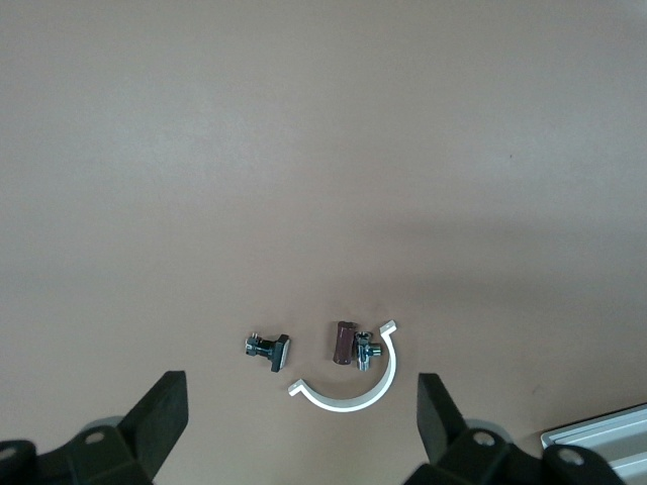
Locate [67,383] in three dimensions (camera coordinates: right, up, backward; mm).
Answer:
(-415, -219, -621)

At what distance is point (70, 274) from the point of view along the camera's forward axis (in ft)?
1.939

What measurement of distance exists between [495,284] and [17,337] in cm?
75.1

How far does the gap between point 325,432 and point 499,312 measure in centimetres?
34.5

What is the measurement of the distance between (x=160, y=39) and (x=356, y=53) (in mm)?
273

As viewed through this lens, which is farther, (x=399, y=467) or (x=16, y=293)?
(x=399, y=467)

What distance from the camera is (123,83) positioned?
54.7cm

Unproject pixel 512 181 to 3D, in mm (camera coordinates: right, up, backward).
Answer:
(277, 98, -583)

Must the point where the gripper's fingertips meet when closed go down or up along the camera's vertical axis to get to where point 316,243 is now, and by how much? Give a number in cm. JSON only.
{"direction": "up", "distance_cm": 6.8}

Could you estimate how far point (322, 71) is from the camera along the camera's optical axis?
0.550 metres

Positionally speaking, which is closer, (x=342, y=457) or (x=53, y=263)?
(x=53, y=263)

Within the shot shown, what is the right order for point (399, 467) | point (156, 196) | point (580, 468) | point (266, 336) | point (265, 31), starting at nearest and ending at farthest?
point (580, 468), point (265, 31), point (156, 196), point (266, 336), point (399, 467)

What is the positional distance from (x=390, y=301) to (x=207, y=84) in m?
0.417

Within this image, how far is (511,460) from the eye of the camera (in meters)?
0.100

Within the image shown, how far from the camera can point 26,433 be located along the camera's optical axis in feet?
2.077

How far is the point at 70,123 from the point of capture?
1.818ft

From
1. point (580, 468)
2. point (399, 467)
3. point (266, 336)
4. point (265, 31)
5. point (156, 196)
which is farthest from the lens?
point (399, 467)

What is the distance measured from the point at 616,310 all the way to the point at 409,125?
1.461ft

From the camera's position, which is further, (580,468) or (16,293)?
(16,293)

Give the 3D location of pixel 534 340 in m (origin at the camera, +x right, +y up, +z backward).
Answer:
(0.334, -0.150, -0.627)

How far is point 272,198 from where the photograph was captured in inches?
22.81

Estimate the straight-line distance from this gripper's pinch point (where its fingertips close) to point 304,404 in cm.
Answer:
51.1

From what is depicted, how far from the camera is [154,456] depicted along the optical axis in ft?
0.412

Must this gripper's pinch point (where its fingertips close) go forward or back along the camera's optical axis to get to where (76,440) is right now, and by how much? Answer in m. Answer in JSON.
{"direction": "back", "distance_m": 0.061}

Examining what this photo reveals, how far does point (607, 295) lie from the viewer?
617mm

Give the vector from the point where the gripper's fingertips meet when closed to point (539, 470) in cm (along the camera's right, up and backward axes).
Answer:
(6.4, 0.5, 6.6)

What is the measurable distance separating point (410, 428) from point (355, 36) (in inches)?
24.15
